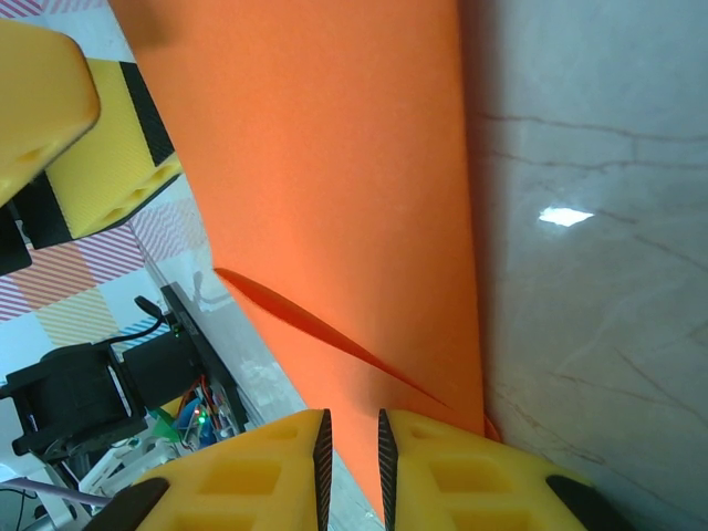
| the plane located at <331, 166> z-depth (m) | 0.072 |
| camera-to-spot at <252, 124> distance (m) | 0.086 |
| dist the plane located at <331, 166> to the spot at <252, 124> (m) | 0.024 |
| the spot at <520, 339> or the spot at <116, 151> nearer camera | spot at <520, 339> |
| the spot at <267, 361> to the spot at <116, 151> dist (m) | 0.119 |
| depth to the spot at <267, 361> (m) | 0.209 |
| camera range gap the spot at <200, 439> over the spot at <152, 184> (m) | 0.297 |
